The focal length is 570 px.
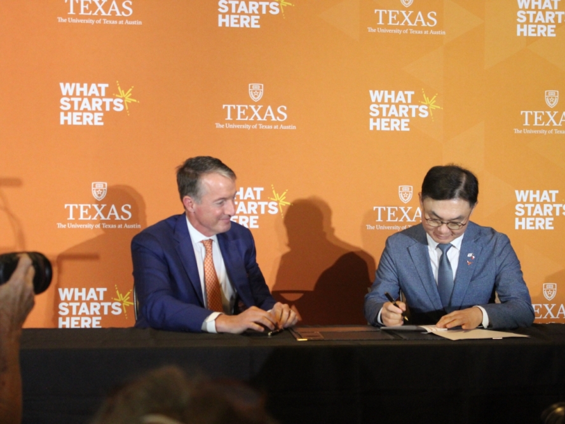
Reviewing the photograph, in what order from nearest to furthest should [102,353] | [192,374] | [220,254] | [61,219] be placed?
[192,374] < [102,353] < [220,254] < [61,219]

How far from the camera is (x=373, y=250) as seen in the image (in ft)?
12.0

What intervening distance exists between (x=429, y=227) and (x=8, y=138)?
250 cm

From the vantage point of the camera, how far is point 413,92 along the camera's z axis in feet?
12.0

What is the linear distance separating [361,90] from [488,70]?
865 millimetres

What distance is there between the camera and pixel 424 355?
1.73 meters

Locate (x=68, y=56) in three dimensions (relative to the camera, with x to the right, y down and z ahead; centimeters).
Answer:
(-128, -93, 342)

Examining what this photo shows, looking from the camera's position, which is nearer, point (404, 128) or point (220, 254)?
point (220, 254)

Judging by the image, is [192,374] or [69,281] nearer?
[192,374]

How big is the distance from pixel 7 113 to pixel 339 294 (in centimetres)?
229

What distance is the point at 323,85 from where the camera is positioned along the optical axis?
3.60m

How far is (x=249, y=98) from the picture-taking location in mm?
3553

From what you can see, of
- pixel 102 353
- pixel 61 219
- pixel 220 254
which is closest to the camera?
pixel 102 353

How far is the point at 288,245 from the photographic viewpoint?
3609mm

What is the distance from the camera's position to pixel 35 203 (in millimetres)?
3419

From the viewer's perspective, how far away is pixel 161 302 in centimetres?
214

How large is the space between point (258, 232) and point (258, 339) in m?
1.79

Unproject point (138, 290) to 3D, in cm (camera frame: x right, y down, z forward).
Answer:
(-60, 33, 236)

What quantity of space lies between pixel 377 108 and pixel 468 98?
0.62m

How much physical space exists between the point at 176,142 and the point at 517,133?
7.27ft

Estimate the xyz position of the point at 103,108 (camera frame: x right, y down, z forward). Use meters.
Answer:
(-1.08, -0.63, 3.45)

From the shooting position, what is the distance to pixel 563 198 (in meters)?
3.75
